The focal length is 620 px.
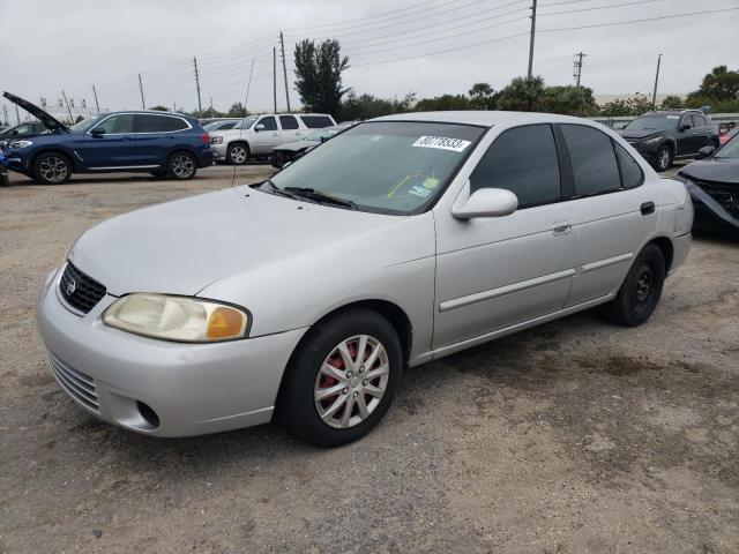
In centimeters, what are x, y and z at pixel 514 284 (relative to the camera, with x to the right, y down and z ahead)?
(82, 4, 347)

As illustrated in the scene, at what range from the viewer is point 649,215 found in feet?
14.2

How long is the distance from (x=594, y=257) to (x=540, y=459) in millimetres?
1600

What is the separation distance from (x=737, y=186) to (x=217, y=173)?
42.5 ft

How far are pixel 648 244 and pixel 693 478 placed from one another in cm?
216

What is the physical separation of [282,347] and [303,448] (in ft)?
2.09

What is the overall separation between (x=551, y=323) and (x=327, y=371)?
252cm

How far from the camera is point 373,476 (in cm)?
271

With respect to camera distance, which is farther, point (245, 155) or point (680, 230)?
point (245, 155)

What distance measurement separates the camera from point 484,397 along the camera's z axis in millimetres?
3467

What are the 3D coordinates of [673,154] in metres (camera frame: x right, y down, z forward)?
(7.56, -3.06, 15.32)

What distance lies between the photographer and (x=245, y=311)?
96.3 inches

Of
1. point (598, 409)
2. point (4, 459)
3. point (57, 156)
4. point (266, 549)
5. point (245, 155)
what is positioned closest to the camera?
point (266, 549)

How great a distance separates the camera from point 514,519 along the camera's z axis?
96.3 inches

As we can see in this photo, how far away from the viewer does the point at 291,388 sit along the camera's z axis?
264cm

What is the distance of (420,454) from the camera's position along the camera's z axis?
9.47 feet

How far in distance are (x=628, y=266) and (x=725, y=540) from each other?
230cm

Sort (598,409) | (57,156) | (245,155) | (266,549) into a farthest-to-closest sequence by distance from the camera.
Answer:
(245,155), (57,156), (598,409), (266,549)

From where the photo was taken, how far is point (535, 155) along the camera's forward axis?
3750 mm

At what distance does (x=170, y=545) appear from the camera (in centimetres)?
227

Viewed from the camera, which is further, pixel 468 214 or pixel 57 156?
pixel 57 156

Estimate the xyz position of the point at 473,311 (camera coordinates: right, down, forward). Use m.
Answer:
(0.56, 0.18, 3.31)

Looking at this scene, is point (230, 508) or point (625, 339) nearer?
point (230, 508)
